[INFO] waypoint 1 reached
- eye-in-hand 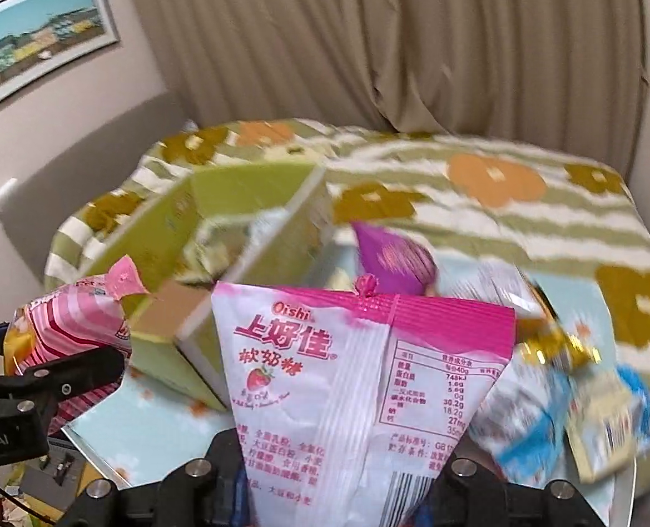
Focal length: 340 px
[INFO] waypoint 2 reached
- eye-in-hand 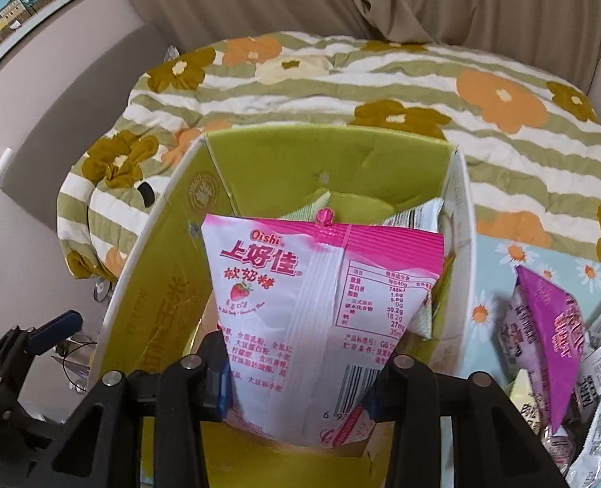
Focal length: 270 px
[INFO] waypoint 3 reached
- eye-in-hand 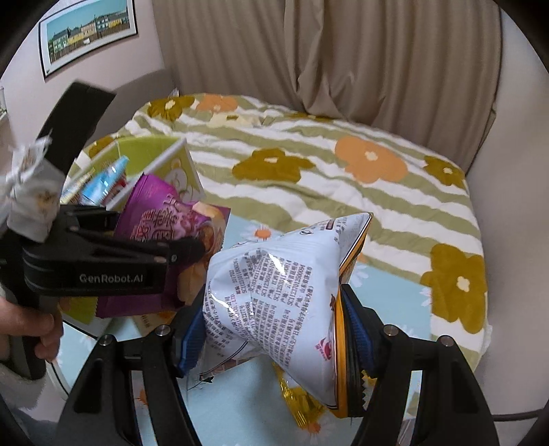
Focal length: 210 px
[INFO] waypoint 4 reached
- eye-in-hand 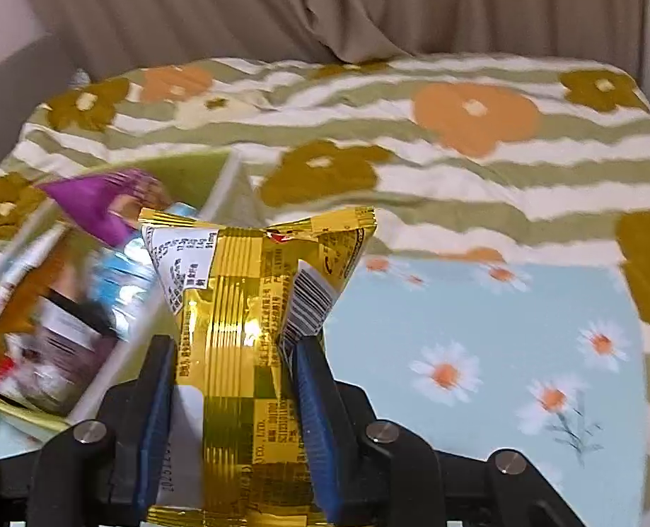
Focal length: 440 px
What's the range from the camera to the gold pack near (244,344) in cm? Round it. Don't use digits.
ten centimetres
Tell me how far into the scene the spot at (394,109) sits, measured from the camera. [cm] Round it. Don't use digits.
eighty-nine centimetres
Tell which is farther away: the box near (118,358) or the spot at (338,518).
the box near (118,358)
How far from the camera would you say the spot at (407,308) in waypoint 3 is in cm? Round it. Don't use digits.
twenty-one centimetres
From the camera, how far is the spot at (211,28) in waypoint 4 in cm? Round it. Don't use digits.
one hundred twenty-five centimetres
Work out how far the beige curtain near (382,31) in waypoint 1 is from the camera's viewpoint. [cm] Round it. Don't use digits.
one hundred centimetres
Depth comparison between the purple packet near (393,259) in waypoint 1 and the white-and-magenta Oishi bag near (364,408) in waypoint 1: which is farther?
the purple packet
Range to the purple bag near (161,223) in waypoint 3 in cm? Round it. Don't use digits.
thirteen centimetres
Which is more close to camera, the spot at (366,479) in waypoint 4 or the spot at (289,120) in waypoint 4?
the spot at (366,479) in waypoint 4
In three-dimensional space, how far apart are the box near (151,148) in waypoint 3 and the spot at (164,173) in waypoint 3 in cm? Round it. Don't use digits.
twelve centimetres
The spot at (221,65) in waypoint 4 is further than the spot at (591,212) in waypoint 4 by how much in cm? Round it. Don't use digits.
sixty-two centimetres
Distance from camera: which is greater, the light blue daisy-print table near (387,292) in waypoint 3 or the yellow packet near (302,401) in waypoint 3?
the light blue daisy-print table
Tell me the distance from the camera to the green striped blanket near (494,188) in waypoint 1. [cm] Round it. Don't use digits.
eighty centimetres
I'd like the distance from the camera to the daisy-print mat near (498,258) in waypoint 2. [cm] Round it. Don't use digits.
twenty-three centimetres
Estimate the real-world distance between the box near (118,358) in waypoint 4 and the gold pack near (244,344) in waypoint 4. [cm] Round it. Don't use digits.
nineteen centimetres
